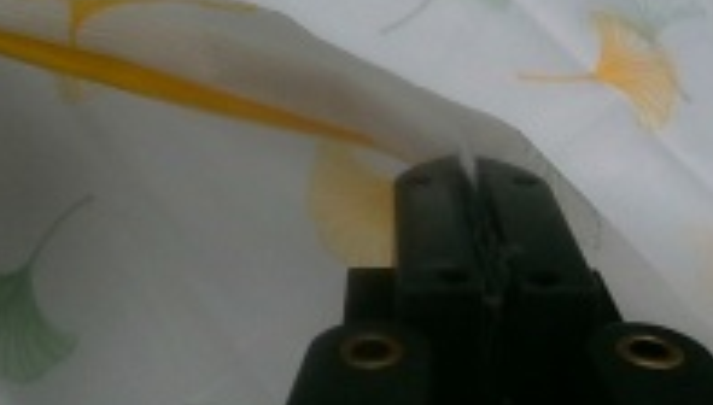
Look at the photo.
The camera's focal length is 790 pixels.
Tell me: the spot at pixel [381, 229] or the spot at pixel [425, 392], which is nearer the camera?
spot at pixel [425, 392]
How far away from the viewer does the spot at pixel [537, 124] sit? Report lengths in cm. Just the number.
28.0
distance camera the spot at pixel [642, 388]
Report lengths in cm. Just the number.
6.7
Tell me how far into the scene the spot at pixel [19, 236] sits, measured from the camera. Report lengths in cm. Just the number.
25.1
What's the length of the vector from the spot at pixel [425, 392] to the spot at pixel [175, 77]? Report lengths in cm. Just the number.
23.1
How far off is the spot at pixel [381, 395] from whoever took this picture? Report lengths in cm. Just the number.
6.8
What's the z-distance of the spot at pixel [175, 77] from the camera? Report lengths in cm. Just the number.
27.9
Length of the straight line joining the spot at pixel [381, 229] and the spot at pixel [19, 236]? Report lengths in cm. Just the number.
11.4
